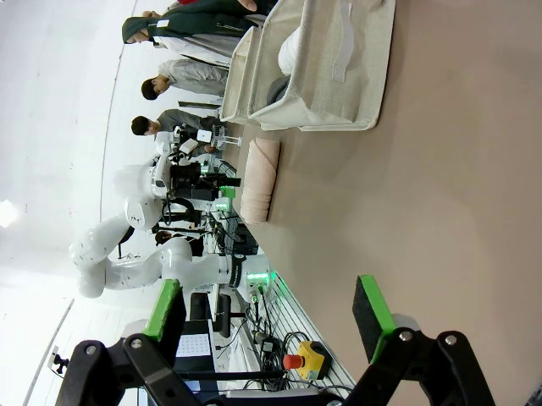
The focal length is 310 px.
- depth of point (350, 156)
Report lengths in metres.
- 0.440m
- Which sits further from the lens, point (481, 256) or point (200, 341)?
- Point (200, 341)
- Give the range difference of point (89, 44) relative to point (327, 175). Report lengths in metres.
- 3.402m
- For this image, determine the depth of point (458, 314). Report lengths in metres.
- 0.229m
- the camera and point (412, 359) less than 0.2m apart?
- Yep
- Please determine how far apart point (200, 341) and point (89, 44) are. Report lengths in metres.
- 4.993m
